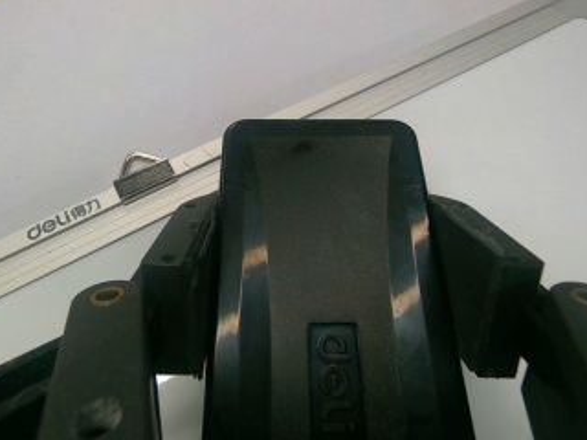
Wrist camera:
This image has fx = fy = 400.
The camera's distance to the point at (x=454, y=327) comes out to 7.8 centimeters.
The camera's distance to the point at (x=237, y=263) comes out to 8.0 centimeters.
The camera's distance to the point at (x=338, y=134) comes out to 9.7 centimeters.
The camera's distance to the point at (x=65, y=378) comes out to 4.9 centimeters.
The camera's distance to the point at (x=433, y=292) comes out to 8.0 centimeters.
